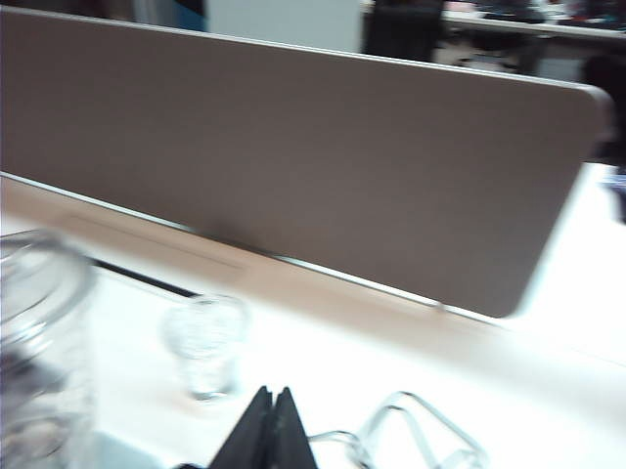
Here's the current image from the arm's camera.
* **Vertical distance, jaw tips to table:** 37.6 cm
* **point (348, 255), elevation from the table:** 6.2 cm
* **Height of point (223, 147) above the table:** 19.6 cm
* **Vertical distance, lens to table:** 46.0 cm
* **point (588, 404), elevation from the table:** 0.0 cm
